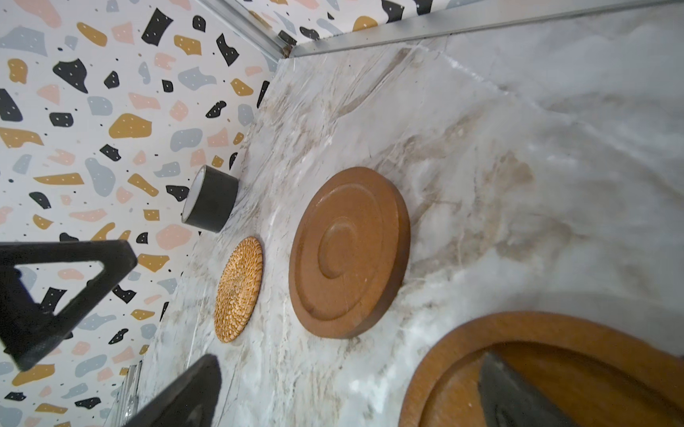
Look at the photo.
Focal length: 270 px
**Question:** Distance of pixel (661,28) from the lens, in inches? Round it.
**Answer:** 4 in

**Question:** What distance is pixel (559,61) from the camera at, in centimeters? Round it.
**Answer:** 12 cm

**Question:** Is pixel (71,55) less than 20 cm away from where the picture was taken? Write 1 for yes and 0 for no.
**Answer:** 0

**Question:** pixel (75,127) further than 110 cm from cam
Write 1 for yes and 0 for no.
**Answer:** 0

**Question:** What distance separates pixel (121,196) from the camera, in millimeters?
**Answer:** 510 mm

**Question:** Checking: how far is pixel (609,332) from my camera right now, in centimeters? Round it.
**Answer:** 7 cm

